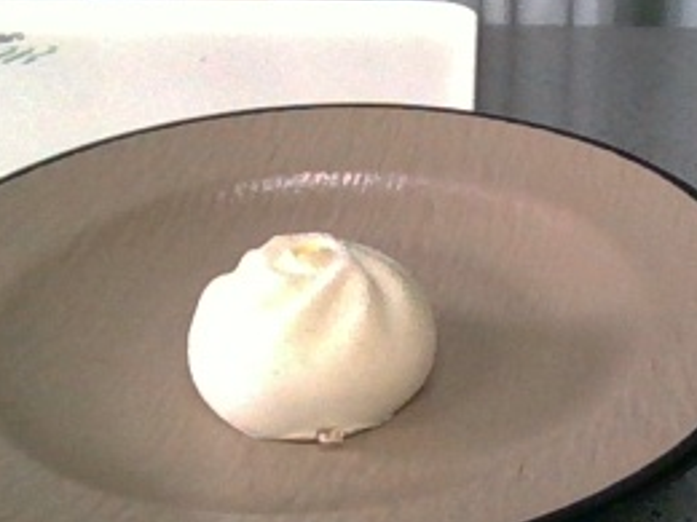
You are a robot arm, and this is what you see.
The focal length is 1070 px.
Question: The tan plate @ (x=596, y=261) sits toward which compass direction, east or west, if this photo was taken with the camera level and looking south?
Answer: west

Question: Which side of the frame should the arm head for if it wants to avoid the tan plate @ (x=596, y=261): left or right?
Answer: left

